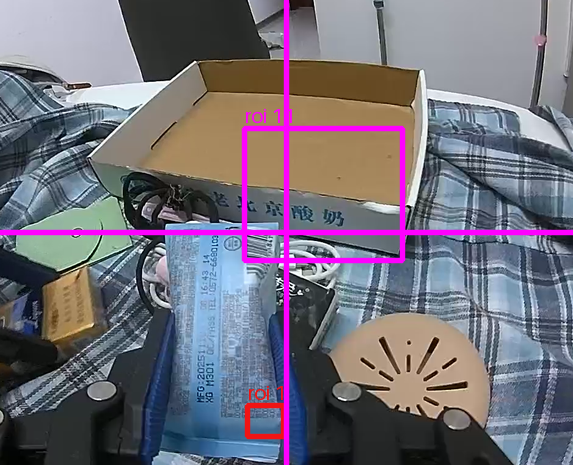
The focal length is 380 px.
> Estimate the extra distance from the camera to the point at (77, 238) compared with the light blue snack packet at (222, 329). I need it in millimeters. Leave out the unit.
148
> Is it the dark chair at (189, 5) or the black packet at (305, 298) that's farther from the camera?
dark chair
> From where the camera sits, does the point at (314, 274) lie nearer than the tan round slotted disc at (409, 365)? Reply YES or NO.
NO
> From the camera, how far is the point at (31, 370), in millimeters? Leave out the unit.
166
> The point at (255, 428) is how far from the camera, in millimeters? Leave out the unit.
99
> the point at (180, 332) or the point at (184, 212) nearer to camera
point at (180, 332)
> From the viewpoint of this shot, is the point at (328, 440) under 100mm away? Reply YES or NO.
YES
